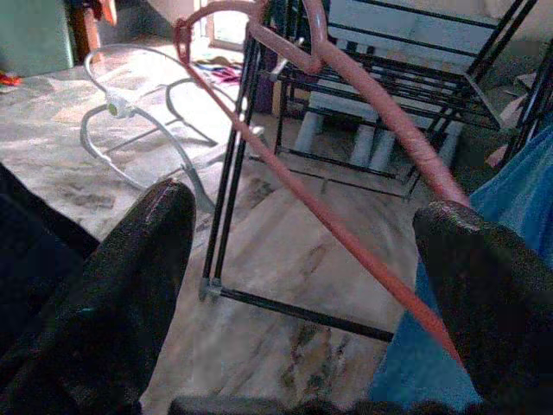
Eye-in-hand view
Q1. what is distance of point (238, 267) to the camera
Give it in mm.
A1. 973

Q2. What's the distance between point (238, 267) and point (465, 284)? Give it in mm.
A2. 921

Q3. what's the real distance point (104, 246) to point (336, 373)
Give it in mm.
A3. 821

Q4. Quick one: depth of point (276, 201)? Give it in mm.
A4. 1216

